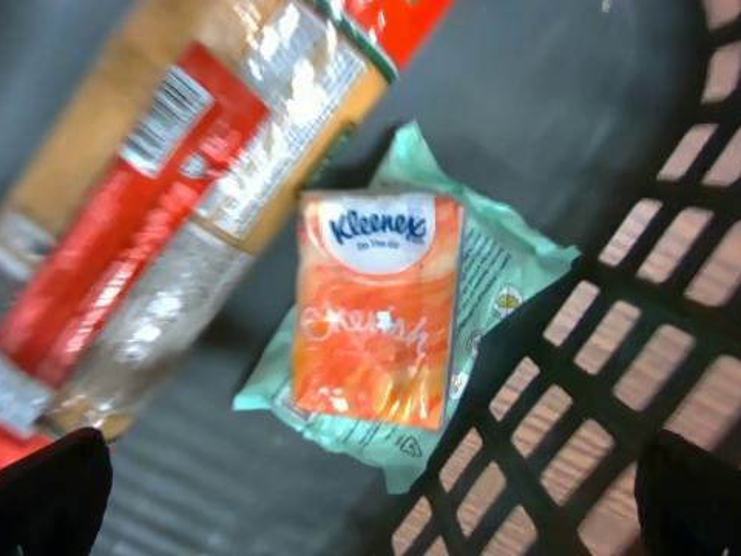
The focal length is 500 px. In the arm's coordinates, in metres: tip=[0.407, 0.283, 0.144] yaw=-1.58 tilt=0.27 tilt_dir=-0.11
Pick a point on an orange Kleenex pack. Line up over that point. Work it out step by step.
Orange Kleenex pack: pixel (378, 309)
Spot straight below the gripper: (355, 344)
Error right in the picture ≈ 0.008 m
Error up in the picture ≈ 0.012 m
Picture right, in the arm's axes = (cos(yaw), sin(yaw)) = (cos(-1.58), sin(-1.58)) = (-0.009, -1.000)
Picture up, in the arm's axes = (-sin(yaw), cos(yaw)) = (1.000, -0.009)
Move = error right · picture right + error up · picture up = 0.008 · (-0.009, -1.000) + 0.012 · (1.000, -0.009) = (0.012, -0.008) m
Goal = tip + move = (0.407, 0.283) + (0.012, -0.008) = (0.419, 0.275) m
Distance to move = √(0.012² + (-0.008)²) = 0.014 m
Already lined up (within 0.02 m)? 0.014 < 0.02, so yes
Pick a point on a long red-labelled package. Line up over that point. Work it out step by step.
Long red-labelled package: pixel (162, 201)
Spot straight below the gripper: (355, 344)
Error right in the picture ≈ -0.061 m
Error up in the picture ≈ 0.044 m
Picture right, in the arm's axes = (cos(yaw), sin(yaw)) = (cos(-1.58), sin(-1.58)) = (-0.009, -1.000)
Picture up, in the arm's axes = (-sin(yaw), cos(yaw)) = (1.000, -0.009)
Move = error right · picture right + error up · picture up = -0.061 · (-0.009, -1.000) + 0.044 · (1.000, -0.009) = (0.045, 0.061) m
Goal = tip + move = (0.407, 0.283) + (0.045, 0.061) = (0.452, 0.344) m
Distance to move = √(0.045² + 0.061²) = 0.076 m
Already lined up (within 0.02 m)? 0.076 ≥ 0.02, so no
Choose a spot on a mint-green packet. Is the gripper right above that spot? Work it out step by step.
Mint-green packet: pixel (510, 254)
Spot straight below the gripper: (355, 344)
Error right in the picture ≈ 0.057 m
Error up in the picture ≈ 0.027 m
Picture right, in the arm's axes = (cos(yaw), sin(yaw)) = (cos(-1.58), sin(-1.58)) = (-0.009, -1.000)
Picture up, in the arm's axes = (-sin(yaw), cos(yaw)) = (1.000, -0.009)
Move = error right · picture right + error up · picture up = 0.057 · (-0.009, -1.000) + 0.027 · (1.000, -0.009) = (0.026, -0.057) m
Goal = tip + move = (0.407, 0.283) + (0.026, -0.057) = (0.433, 0.226) m
Distance to move = √(0.026² + (-0.057)²) = 0.063 m
Lined up (within 0.02 m)? 0.063 ≥ 0.02, so no
